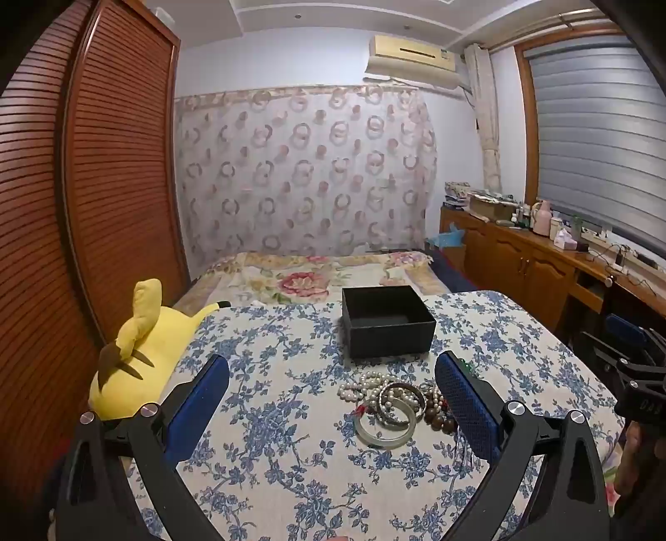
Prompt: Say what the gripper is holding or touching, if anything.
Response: Nothing; its jaws are open

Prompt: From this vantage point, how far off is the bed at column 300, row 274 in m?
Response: Somewhere near 1.39m.

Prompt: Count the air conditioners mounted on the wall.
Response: There is one air conditioner on the wall.

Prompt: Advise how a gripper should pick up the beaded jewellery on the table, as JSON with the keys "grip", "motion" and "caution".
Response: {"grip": "pinch one strand or ring gently", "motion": "lift slowly straight up", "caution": "the pieces are piled together and may tangle, so avoid tugging"}

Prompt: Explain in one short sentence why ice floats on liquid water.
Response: Ice floats because it is less dense than liquid water.

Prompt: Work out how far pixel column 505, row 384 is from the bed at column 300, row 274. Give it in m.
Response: It's about 1.19m.

